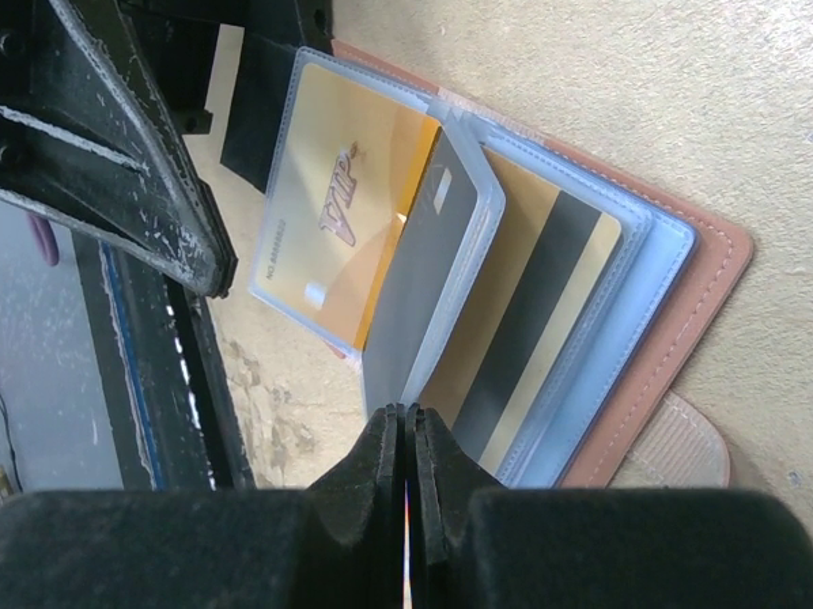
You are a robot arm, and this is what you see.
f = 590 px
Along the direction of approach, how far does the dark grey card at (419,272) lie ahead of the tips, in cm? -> ~4.4 cm
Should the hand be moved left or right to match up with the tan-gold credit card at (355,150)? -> Left
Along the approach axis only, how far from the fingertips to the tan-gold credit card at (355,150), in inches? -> ~3.6 in
